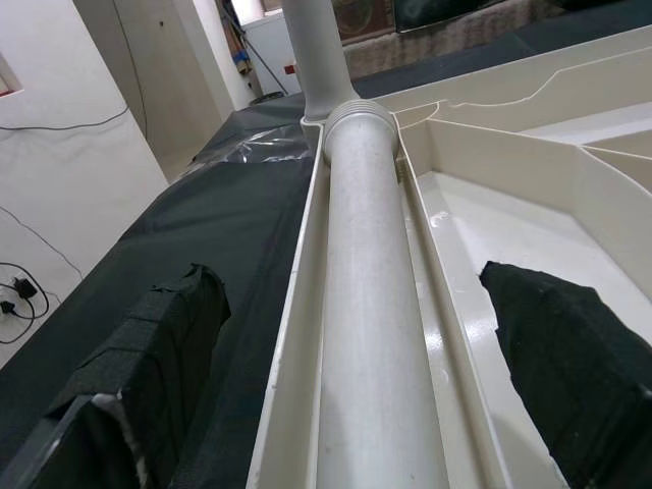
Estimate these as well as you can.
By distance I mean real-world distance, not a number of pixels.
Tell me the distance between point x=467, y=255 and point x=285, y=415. about 120 mm
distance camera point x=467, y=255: about 198 mm
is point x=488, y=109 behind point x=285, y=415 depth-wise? yes
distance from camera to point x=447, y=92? about 326 mm
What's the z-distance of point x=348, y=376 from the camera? about 115 mm
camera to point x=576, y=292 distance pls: about 74 mm
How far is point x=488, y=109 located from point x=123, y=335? about 289 mm
